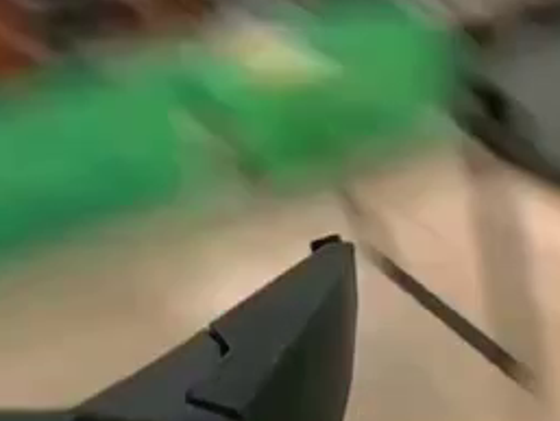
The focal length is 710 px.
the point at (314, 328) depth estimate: 7.9 cm
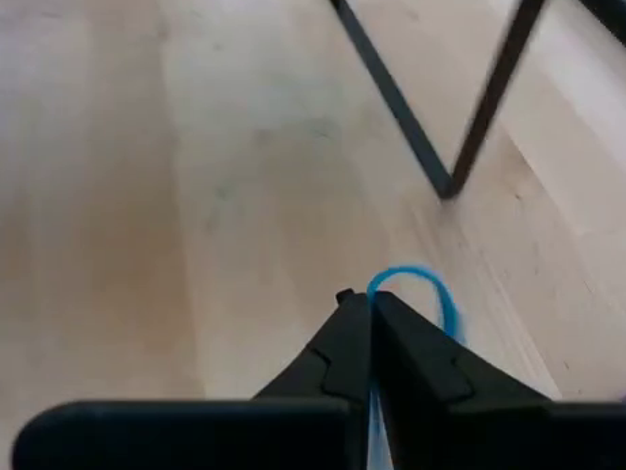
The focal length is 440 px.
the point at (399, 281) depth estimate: 20.0 cm
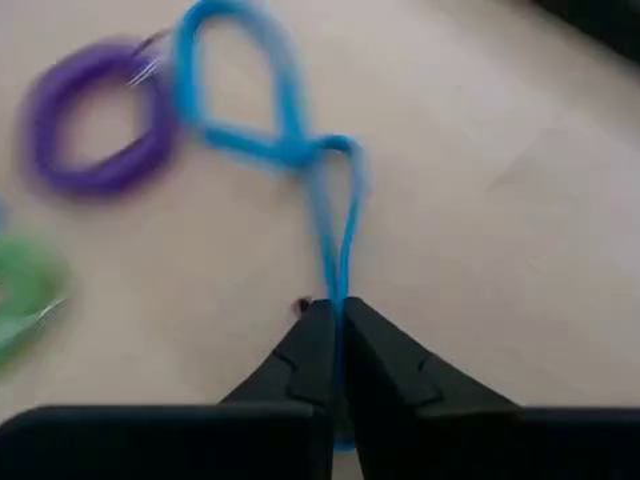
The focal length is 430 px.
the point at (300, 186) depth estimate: 12.4 cm
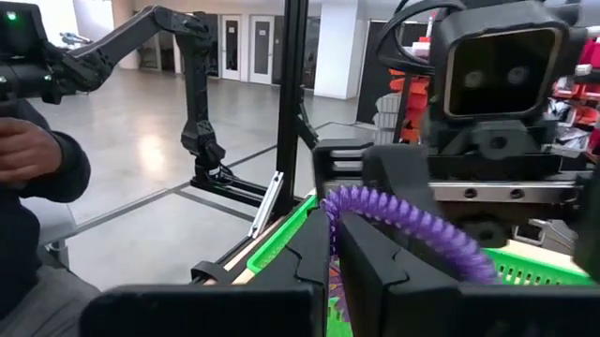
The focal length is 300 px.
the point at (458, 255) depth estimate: 10.0 cm
